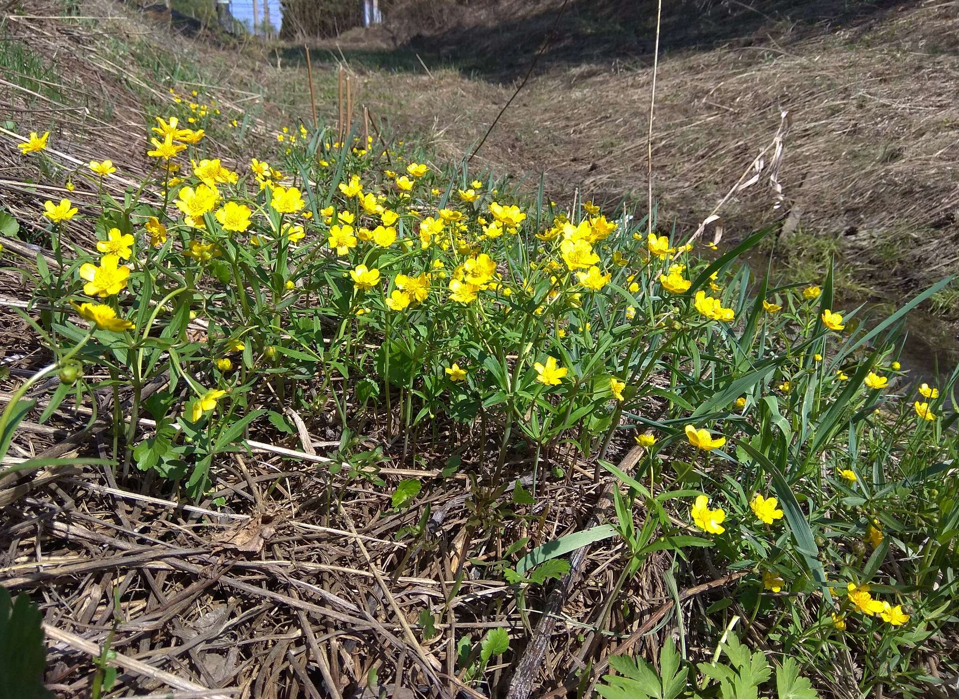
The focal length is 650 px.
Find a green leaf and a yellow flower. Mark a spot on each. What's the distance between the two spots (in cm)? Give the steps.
Green leaf: at (564, 546), depth ≈ 32.0 cm
Yellow flower: at (103, 316), depth ≈ 26.3 cm
Gap in the image plane ≈ 22.2 cm
Depth gap = 32.0 − 26.3 = 5.7 cm
Straight-line distance = √(gap in the image plane² + depth gap²) = √(22.2² + 5.7²) = 22.9 cm
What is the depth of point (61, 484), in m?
0.310
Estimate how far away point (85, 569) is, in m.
0.285
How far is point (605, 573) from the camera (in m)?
0.343
